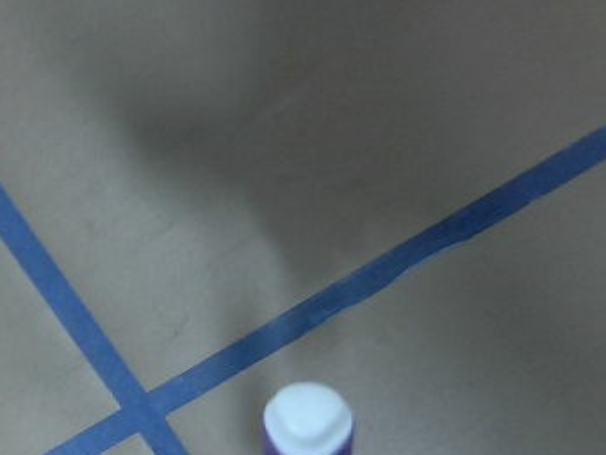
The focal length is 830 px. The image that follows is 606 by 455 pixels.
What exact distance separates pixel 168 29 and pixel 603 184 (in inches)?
5.70

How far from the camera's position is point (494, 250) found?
27.2cm

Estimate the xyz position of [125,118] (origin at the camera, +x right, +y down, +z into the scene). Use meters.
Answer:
(-0.055, -0.034, 0.254)

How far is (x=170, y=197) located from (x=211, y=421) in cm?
7.8

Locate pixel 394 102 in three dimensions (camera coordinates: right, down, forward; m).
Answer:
(0.028, -0.039, 0.259)

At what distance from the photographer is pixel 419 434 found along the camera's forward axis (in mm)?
284

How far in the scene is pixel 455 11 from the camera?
0.254 meters

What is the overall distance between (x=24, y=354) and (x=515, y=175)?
0.170 meters

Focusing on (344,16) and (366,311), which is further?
(366,311)

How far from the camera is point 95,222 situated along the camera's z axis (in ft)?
0.854

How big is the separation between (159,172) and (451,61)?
0.097 m

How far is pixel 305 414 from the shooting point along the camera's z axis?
15.1cm

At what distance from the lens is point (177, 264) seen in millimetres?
265

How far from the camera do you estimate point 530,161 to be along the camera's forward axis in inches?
10.48

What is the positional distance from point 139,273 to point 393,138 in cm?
9.2

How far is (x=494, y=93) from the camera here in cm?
26.1

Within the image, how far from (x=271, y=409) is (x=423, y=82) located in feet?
0.452

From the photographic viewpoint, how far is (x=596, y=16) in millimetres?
258

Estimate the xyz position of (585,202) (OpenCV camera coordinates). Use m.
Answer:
(0.089, -0.008, 0.270)
